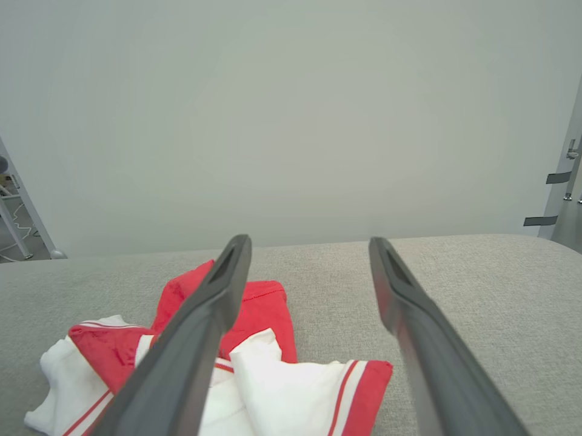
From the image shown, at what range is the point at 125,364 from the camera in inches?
8.46

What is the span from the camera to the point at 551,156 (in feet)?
1.728

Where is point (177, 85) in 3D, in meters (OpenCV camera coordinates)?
(-0.211, -0.247, 0.554)

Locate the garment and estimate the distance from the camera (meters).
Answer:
[258, 309], 0.271 meters

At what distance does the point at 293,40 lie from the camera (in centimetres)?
49.6

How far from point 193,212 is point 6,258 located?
123.5 cm

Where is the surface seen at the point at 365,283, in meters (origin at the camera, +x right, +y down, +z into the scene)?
(0.087, 0.077, 0.344)

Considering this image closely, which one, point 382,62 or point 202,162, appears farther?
point 202,162

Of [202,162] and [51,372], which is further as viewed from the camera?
[202,162]

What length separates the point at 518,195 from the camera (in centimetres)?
56.7

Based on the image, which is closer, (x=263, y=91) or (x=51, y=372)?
(x=51, y=372)

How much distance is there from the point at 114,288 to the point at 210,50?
0.417 meters

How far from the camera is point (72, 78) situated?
573 millimetres

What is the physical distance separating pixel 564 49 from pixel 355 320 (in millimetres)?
557

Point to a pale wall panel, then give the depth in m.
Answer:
[276, 120], 0.560 m

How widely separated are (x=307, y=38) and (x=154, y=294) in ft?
1.497

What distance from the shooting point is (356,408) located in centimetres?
16.2

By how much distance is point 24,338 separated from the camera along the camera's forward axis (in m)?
0.314

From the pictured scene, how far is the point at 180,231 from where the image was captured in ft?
2.306
